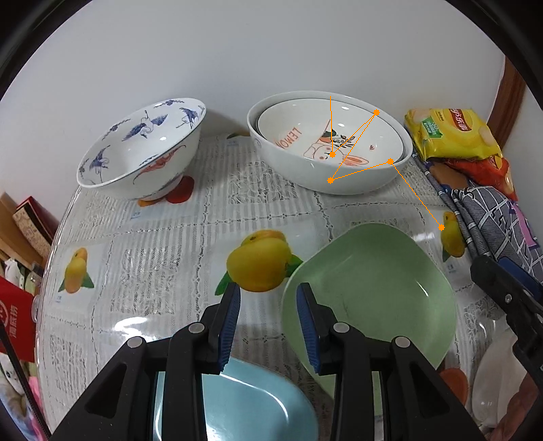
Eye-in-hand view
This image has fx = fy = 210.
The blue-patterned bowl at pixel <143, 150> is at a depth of 25.6 cm.
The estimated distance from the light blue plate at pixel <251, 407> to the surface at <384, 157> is 29.1 cm.
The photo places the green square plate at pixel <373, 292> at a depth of 16.5 cm.
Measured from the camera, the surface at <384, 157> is 21.9 cm away.
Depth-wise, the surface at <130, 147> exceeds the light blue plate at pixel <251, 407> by 13.6 cm.
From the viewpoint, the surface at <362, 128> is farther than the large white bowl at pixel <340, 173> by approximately 8.4 cm.
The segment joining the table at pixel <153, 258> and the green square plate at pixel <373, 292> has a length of 21.6 cm.
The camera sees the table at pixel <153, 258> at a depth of 19.2 cm.
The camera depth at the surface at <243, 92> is 25.7 cm.
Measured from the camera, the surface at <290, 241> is 19.3 cm away.
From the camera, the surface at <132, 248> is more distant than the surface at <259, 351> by 5.3 cm.
